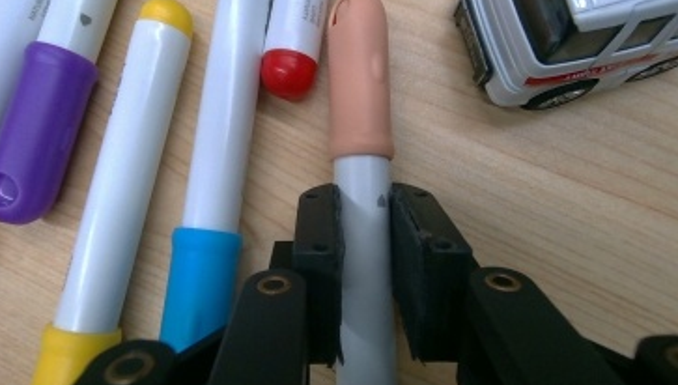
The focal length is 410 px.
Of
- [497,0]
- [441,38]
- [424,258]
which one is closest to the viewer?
[424,258]

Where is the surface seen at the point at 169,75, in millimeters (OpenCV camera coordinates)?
(-46, -31, 107)

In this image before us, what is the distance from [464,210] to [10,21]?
134 mm

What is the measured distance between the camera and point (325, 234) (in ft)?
0.239

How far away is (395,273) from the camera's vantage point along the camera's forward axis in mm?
85

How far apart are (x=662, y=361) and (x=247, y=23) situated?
0.109m

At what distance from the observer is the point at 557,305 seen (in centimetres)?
11.1

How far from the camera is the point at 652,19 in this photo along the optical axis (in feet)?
0.281

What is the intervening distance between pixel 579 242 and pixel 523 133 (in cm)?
3.3

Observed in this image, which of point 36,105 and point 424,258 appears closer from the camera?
point 424,258

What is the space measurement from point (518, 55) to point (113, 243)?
11.0 centimetres

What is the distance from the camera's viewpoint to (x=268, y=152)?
11.6 centimetres

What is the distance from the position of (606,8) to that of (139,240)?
0.120 metres

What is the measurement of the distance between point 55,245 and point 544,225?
13.7cm

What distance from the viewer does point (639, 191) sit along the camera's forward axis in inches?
4.52

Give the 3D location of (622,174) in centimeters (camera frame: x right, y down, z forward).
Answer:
(8.0, -0.5, 11.5)

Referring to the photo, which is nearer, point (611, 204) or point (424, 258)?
point (424, 258)

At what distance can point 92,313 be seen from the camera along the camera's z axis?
97 millimetres

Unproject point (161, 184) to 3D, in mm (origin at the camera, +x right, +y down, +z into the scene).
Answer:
(-51, -2, 114)

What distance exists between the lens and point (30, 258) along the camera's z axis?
111 mm

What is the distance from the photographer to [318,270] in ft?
0.226

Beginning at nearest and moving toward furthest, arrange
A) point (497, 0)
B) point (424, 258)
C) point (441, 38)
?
point (424, 258), point (497, 0), point (441, 38)
